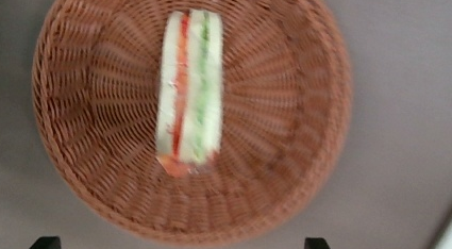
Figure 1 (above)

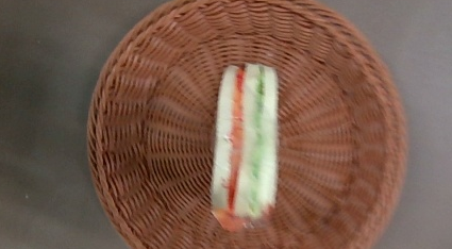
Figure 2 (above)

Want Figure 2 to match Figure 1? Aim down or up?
down
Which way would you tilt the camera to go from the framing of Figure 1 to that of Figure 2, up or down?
up
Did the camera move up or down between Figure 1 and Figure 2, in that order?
up
